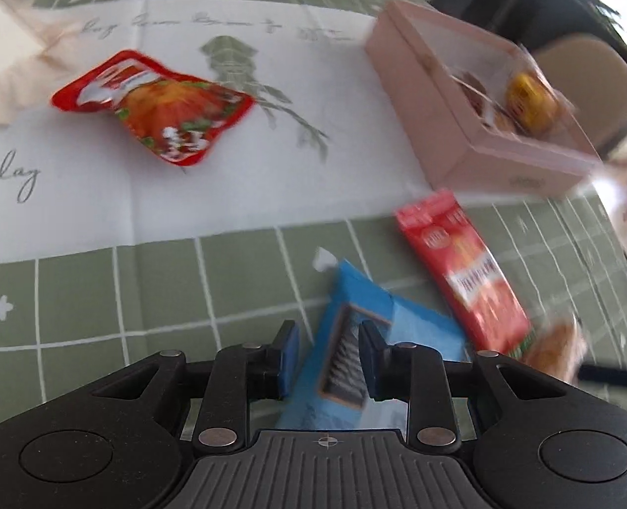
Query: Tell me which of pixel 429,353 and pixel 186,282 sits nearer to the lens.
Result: pixel 429,353
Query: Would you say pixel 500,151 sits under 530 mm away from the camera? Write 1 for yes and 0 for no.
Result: 1
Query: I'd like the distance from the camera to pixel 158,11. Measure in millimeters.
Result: 291 mm
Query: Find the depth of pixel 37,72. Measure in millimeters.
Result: 204 mm
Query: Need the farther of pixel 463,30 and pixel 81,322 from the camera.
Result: pixel 463,30
